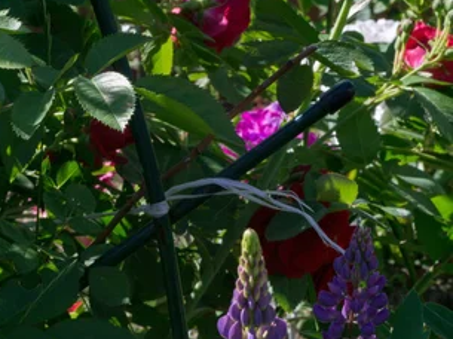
The point at [230, 336] vs the dark red flower at [303, 243]: is the first one farther from the camera?
no

Could you estimate how far the white plastic tie is from the camera (centimeters)?
114 centimetres

Pick the farther one: the point at [66, 31] or the point at [180, 110].
the point at [66, 31]

What's the camera depth reading for the point at [303, 197] (centimeters)?
131 centimetres

How far is the white plastic tie at [247, 195] to the point at [303, 197] (centimeters)?
17 centimetres

